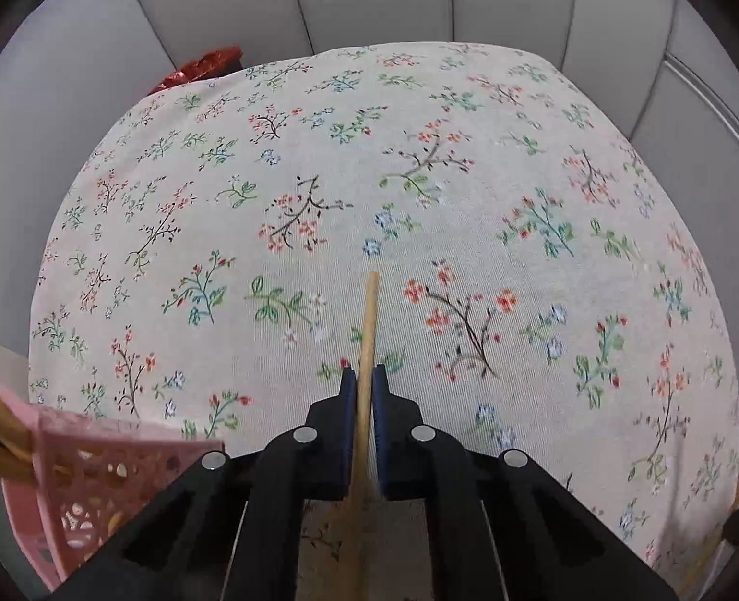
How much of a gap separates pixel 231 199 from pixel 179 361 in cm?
10.9

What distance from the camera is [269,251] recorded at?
15.4cm

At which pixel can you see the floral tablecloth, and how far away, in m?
(418, 178), 0.160 m

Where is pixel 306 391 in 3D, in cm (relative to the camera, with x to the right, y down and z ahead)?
(-2.8, 4.0, 12.5)

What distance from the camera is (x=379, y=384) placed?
97 millimetres

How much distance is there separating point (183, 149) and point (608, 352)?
35.6 centimetres

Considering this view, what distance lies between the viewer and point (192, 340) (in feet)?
0.460

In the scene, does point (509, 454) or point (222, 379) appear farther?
point (222, 379)

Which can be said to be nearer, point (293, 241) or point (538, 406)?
point (538, 406)

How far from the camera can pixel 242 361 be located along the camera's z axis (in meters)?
0.133

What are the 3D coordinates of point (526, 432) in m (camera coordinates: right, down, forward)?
(0.068, 0.056, 0.105)

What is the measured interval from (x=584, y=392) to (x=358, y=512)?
11.4cm

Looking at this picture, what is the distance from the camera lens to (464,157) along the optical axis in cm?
16.3

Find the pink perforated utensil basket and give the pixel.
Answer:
[91, 473]

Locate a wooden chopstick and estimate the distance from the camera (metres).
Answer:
(368, 324), 0.128 metres

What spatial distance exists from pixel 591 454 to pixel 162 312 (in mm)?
245

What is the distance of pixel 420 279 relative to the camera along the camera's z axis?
13.8 centimetres

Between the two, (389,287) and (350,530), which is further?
(389,287)

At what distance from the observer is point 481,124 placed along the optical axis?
17.5cm

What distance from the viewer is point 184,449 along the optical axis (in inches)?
3.59
